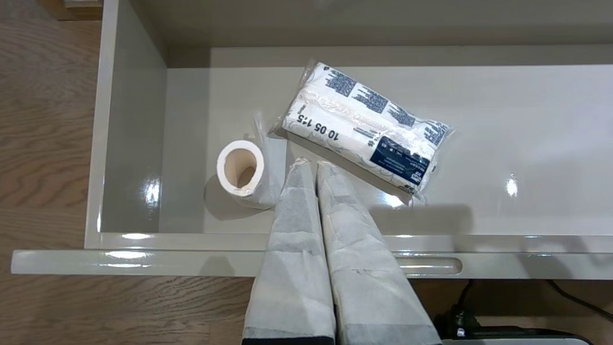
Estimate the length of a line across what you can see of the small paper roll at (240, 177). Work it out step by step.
Actual size ≈ 5.2 cm
Edges: (219, 183), (266, 170)
Size in the image = sqrt((266 - 219)^2 + (183 - 170)^2) = 49 px
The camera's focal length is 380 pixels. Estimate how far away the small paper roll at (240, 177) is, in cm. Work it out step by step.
Distance = focal length * actual size / size in the image = 380 * 5.2 / 49 = 40.3 cm
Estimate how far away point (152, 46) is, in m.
0.467
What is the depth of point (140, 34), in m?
0.430
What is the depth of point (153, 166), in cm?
47.5
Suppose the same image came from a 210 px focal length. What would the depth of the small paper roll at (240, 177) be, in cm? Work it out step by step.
Distance = focal length * actual size / size in the image = 210 * 5.2 / 49 = 22.3 cm
